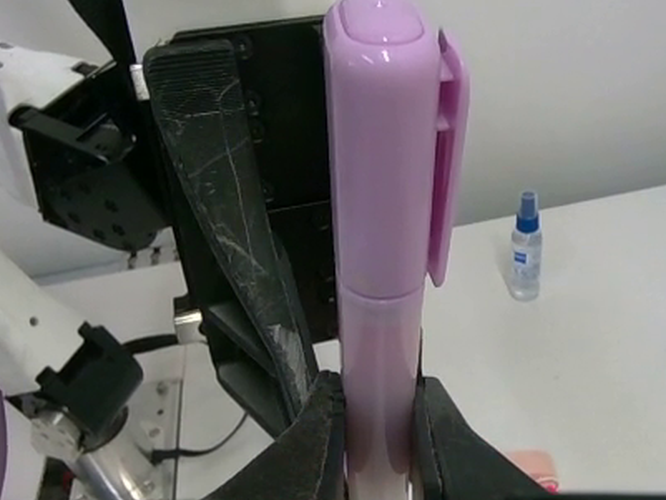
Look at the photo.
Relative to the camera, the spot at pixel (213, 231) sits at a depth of 17 cm.
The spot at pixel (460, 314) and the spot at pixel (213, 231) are 55 cm apart.
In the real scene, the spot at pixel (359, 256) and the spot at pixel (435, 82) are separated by 3 cm, point to point.
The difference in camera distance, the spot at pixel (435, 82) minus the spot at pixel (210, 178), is -8 cm.
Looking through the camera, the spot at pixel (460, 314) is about 69 cm away.
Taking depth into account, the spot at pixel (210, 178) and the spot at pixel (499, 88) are 71 cm apart.
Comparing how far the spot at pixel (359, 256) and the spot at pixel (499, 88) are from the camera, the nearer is the spot at pixel (359, 256).
